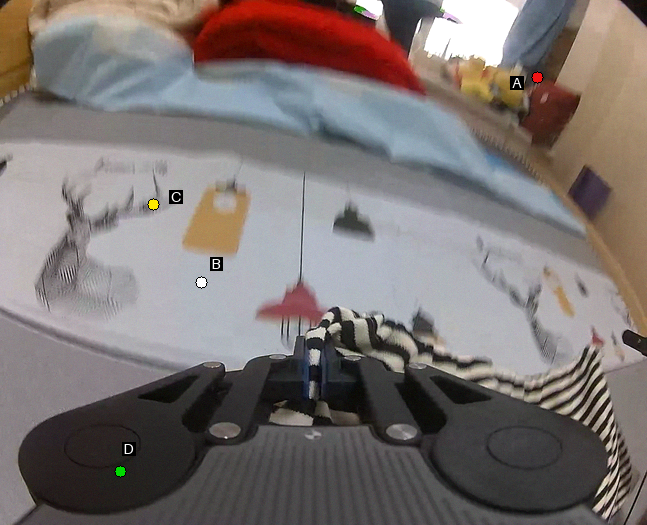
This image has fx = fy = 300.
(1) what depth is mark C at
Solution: 0.302m
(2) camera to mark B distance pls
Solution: 0.256m
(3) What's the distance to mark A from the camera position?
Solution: 1.078m
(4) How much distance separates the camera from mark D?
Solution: 0.040m
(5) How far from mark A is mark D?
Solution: 2.032m
